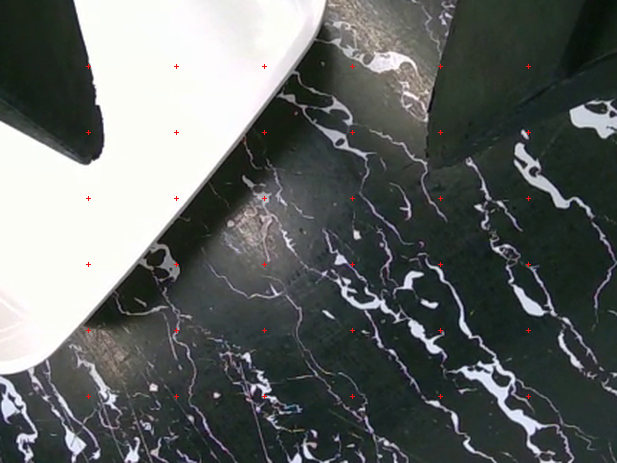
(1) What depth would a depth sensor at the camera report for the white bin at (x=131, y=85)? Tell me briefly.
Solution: Maybe 40.6 cm.
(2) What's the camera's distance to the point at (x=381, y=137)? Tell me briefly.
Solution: 39.5 cm, roughly.
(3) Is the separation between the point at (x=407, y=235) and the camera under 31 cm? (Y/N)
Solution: N
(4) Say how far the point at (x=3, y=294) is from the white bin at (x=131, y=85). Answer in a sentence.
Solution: It comes to 18.3 cm.
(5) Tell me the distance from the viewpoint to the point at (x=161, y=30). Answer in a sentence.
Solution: I'd say 40.4 cm.
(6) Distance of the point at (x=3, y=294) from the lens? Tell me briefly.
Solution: Close to 40.1 cm.
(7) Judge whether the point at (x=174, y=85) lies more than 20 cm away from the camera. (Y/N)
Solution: Y
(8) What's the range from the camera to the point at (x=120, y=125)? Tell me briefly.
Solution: Close to 40.7 cm.
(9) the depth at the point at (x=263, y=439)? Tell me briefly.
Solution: 40.6 cm or so.
